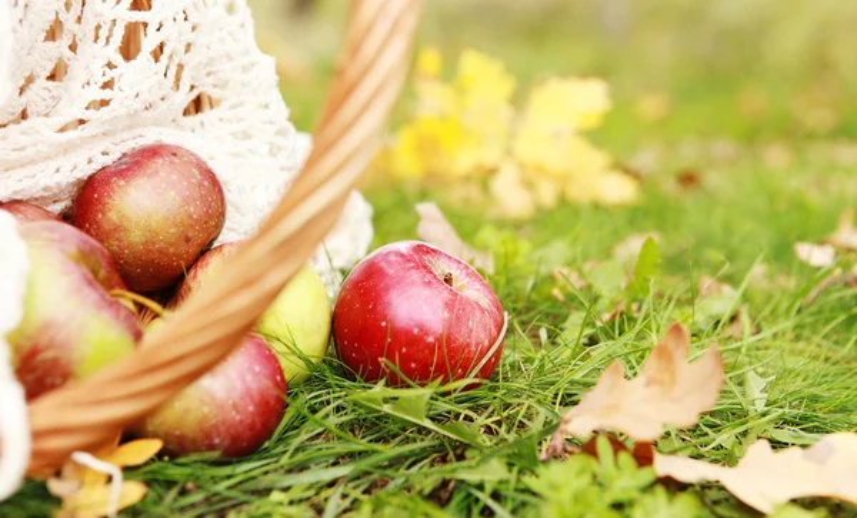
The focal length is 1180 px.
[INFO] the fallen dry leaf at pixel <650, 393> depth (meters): 0.498
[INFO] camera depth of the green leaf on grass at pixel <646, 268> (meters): 0.699
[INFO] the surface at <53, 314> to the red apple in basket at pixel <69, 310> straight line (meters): 0.006
